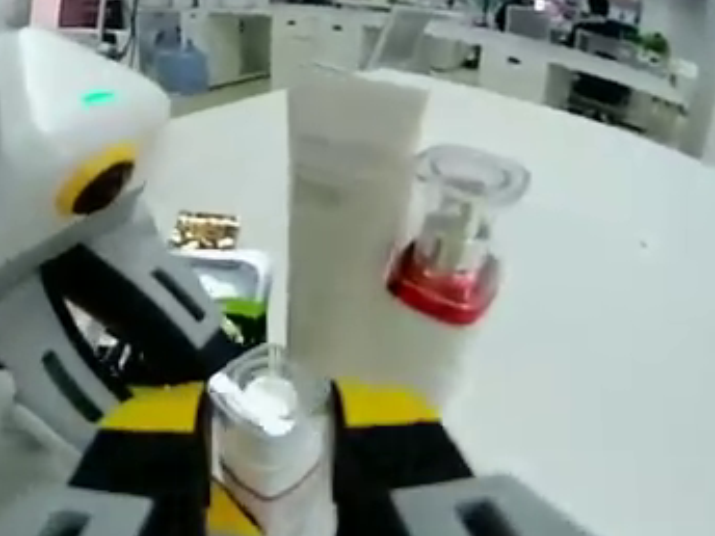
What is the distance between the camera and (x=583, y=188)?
55.3 cm

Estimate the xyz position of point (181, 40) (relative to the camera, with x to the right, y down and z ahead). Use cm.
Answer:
(-150.2, -198.4, 321.2)

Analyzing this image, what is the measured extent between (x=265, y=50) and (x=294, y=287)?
395.0 centimetres

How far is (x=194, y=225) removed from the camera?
0.39 meters

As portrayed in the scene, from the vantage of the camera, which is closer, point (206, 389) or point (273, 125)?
point (206, 389)

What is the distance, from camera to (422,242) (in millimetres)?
152

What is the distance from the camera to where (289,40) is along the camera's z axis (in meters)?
2.62

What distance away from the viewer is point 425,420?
9.2 centimetres

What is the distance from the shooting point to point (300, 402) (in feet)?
0.38

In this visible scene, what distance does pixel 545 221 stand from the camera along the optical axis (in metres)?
0.46

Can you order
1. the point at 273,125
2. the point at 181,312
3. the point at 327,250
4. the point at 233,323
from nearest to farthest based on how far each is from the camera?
the point at 181,312 → the point at 327,250 → the point at 233,323 → the point at 273,125

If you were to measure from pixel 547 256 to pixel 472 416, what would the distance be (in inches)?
8.51

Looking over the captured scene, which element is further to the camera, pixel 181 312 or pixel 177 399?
pixel 181 312

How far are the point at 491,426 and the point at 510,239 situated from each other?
22.9 cm

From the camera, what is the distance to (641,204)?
52.9 centimetres

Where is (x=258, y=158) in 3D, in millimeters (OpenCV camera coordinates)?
(-126, -140, 538)

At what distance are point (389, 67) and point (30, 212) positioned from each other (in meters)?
1.99

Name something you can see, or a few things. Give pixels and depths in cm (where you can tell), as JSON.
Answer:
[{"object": "white table", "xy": [674, 381]}, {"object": "tall white REVITALIFT tube", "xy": [348, 215], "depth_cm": 16.4}]
